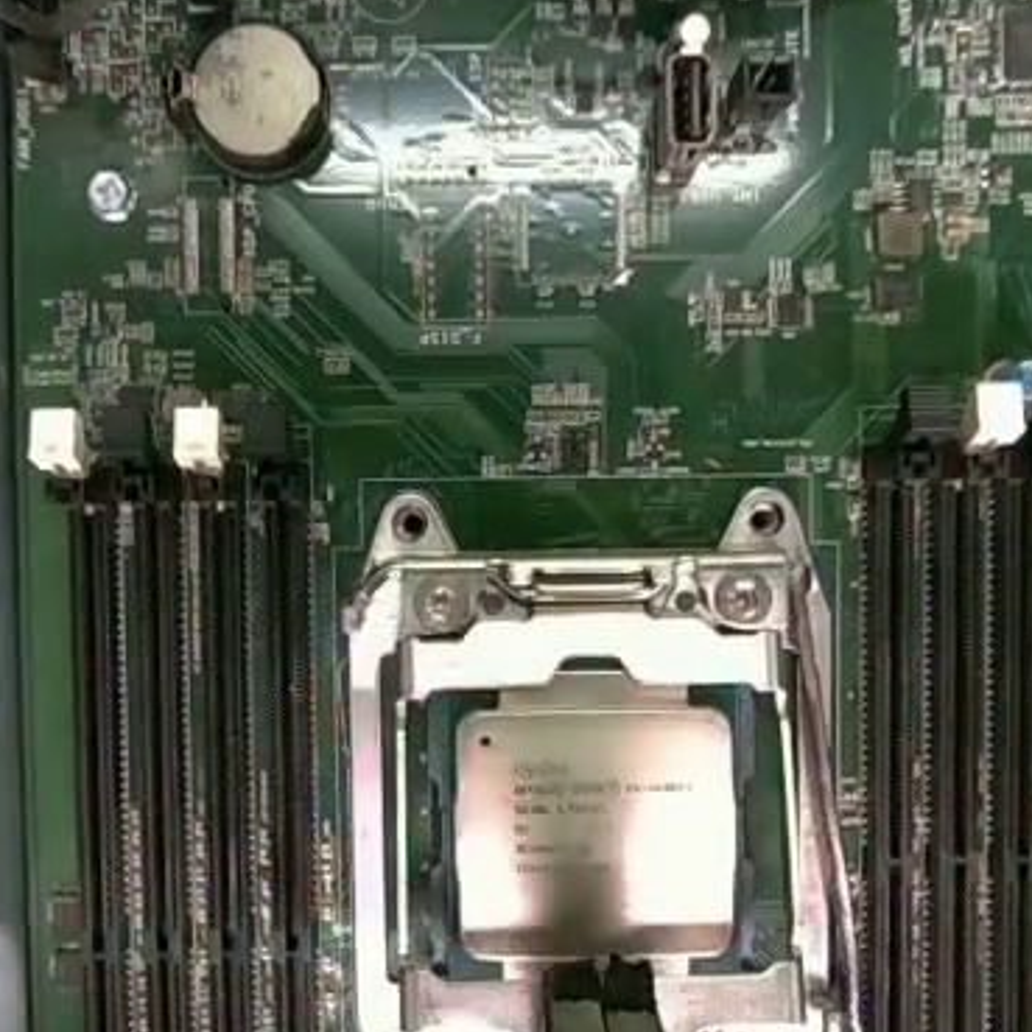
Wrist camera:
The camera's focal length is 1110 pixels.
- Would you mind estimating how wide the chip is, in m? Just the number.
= 0.043
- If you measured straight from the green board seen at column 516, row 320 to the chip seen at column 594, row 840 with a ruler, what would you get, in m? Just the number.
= 0.081
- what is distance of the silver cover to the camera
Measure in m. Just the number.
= 0.174
